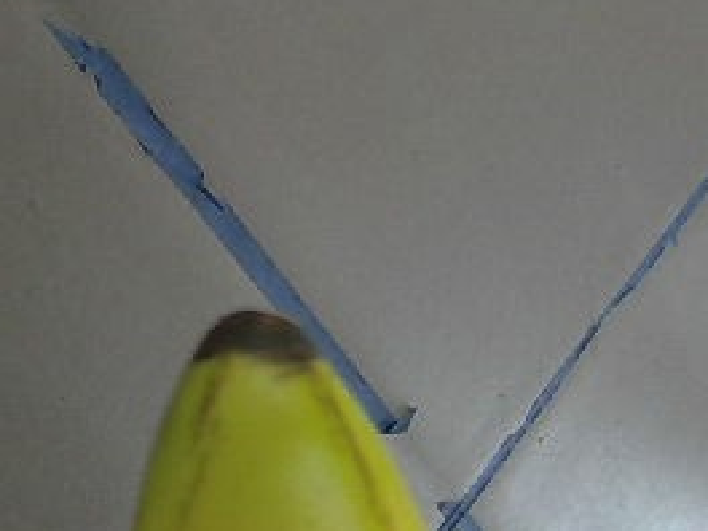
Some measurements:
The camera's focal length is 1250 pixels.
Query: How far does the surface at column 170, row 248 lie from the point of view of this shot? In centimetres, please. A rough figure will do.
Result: 40 centimetres
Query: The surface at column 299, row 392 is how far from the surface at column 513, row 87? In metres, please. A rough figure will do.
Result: 0.33 metres
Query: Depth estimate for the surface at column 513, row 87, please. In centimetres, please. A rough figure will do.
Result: 50 centimetres
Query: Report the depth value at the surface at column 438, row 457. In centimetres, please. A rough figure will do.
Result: 57 centimetres
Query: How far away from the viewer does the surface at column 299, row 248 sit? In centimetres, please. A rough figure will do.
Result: 45 centimetres
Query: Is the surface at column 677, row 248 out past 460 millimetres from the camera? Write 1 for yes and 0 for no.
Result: 1
